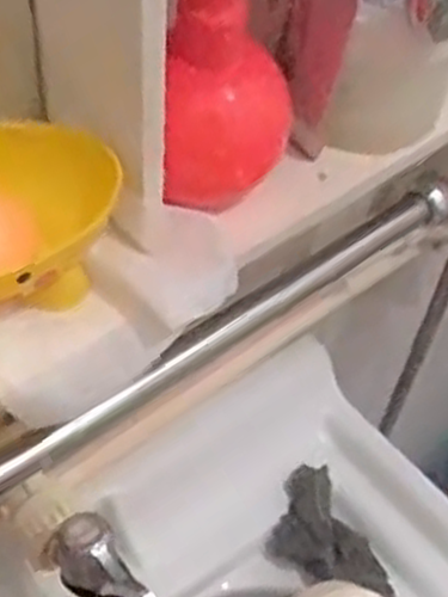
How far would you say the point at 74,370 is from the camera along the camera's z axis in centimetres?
36.4

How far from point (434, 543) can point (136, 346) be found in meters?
0.39

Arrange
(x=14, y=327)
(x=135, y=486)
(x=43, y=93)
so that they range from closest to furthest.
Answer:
(x=14, y=327)
(x=43, y=93)
(x=135, y=486)

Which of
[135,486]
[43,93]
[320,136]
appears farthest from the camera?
[135,486]

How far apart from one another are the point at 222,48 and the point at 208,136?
3.7 cm

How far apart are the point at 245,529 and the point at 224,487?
0.04 m

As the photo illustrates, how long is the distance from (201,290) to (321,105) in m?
0.11

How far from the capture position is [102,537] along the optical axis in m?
0.43

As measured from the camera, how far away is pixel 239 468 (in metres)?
0.71

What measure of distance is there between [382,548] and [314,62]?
40.0 centimetres

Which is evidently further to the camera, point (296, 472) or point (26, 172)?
point (296, 472)

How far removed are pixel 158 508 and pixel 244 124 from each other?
357 mm

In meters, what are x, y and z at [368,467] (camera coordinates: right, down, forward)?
(0.112, 0.131, 0.713)

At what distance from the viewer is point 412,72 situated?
0.42m

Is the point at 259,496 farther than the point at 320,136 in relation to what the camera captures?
Yes

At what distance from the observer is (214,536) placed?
27.19 inches

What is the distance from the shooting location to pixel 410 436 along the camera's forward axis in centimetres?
141.1

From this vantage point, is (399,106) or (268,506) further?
(268,506)

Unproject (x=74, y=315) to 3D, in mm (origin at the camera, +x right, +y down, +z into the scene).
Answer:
(-60, 7, 371)

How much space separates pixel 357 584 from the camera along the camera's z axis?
2.075 feet

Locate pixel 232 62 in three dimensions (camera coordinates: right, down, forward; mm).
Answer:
(3, -93, 380)

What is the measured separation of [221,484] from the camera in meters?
0.70

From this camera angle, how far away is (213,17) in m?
0.37
